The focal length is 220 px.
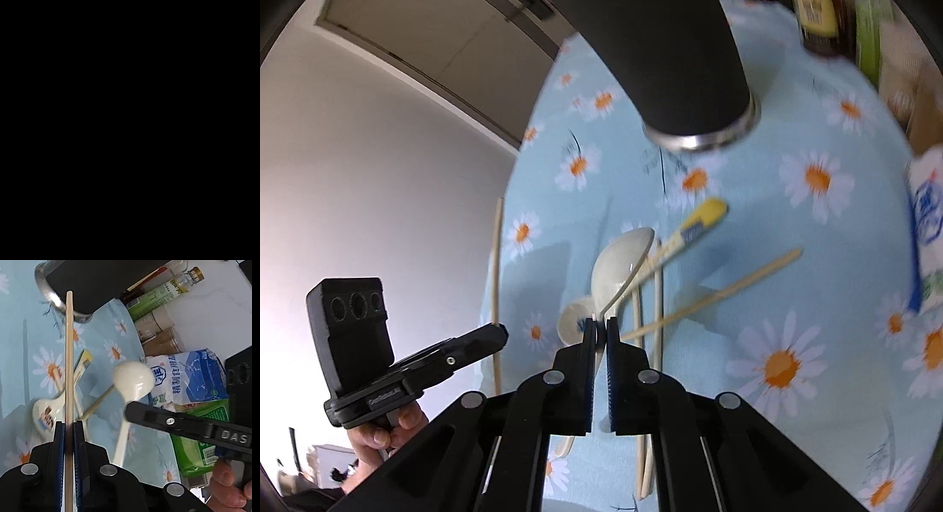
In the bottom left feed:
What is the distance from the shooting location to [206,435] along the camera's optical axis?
0.153 m

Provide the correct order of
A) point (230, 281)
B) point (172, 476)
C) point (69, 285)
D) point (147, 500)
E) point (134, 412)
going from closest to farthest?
point (147, 500), point (134, 412), point (69, 285), point (172, 476), point (230, 281)

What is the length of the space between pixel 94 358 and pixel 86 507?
0.250 meters

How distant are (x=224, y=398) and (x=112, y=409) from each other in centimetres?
24.6

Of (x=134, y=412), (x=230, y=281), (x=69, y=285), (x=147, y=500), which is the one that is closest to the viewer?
(x=147, y=500)

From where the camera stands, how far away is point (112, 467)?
8.5 centimetres

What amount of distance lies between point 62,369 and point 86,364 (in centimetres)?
3.9

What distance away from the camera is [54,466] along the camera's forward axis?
0.265ft

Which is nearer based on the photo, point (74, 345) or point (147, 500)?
point (147, 500)

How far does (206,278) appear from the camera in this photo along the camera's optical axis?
1.499 feet

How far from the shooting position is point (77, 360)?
26.3 cm

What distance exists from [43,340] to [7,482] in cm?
18.7

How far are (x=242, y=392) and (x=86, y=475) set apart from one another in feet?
0.630

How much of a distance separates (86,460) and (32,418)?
0.367ft

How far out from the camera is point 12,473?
0.228 ft

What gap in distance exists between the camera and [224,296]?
44.0cm

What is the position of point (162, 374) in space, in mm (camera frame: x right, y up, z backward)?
(70, 21, -409)

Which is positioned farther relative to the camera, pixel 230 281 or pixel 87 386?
pixel 230 281

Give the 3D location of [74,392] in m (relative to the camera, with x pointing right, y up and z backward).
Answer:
(-0.058, -0.007, -0.238)

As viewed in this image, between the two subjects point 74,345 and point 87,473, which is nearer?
point 87,473

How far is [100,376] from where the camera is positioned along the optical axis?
0.294 meters

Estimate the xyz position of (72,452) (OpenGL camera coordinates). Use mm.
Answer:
(-29, -38, -115)

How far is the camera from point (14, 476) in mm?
68
